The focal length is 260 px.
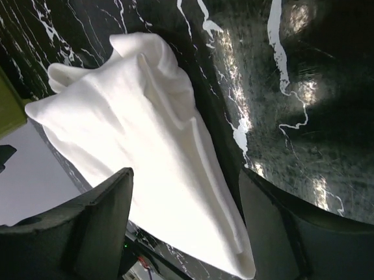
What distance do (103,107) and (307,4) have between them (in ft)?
0.536

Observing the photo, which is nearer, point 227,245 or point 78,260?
point 78,260

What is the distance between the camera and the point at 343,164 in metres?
0.129

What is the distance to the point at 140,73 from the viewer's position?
0.153 meters

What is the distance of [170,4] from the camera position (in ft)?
0.480

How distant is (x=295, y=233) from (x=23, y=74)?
1.762ft

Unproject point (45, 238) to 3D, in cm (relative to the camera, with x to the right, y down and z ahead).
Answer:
(-3.2, 2.2, 5.8)

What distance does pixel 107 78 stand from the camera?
7.44 inches

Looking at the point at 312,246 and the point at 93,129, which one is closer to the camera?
the point at 312,246

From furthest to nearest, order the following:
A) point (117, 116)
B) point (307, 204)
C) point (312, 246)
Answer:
point (117, 116) → point (307, 204) → point (312, 246)

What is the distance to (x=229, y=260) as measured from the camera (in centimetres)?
22.6

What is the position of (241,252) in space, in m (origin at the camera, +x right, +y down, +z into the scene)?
(0.048, 0.100, 0.225)

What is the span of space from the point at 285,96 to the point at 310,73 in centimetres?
1.8

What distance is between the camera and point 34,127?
73.0cm

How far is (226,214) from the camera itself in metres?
0.208

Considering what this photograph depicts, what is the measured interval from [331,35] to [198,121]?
0.318 feet

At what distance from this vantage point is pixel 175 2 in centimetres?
14.3

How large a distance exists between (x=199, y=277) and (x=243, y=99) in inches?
15.49

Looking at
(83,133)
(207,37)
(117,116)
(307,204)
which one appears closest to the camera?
(307,204)

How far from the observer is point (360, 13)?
9.0 cm

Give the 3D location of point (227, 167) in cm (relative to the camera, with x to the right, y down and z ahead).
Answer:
(3.2, 2.2, 20.0)

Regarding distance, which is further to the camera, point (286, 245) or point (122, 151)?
point (122, 151)

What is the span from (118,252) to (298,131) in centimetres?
10.9
